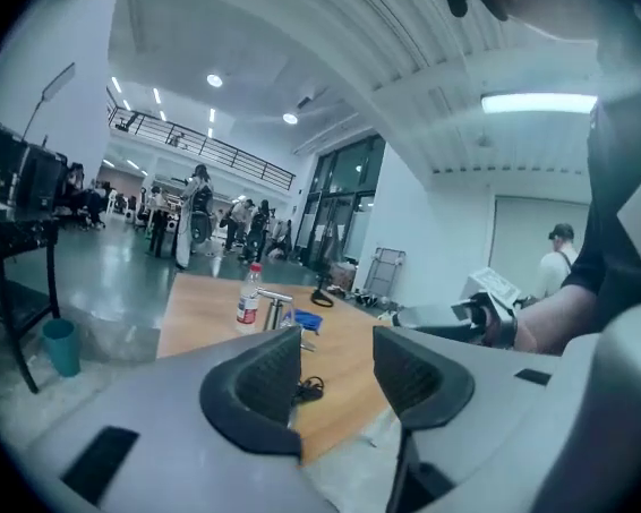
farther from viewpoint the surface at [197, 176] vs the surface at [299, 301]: surface at [197, 176]
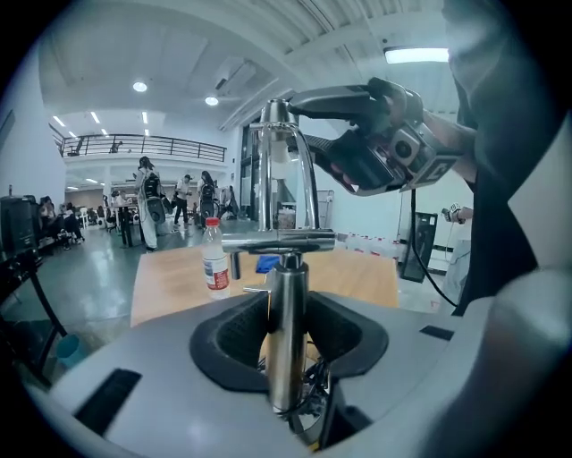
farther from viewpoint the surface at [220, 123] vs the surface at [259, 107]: surface at [220, 123]
